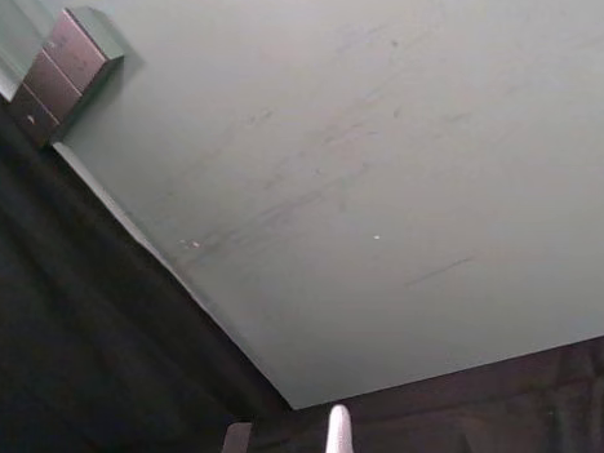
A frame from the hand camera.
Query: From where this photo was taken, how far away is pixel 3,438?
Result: I'd estimate 84.2 cm.
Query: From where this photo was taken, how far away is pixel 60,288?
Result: I'd estimate 93.0 cm.
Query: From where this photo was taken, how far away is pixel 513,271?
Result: I'd estimate 70.5 cm.
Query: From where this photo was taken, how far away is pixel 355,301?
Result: I'd estimate 85.3 cm.
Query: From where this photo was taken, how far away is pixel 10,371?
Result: I'd estimate 87.2 cm.
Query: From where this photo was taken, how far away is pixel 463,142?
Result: I'd estimate 64.6 cm.
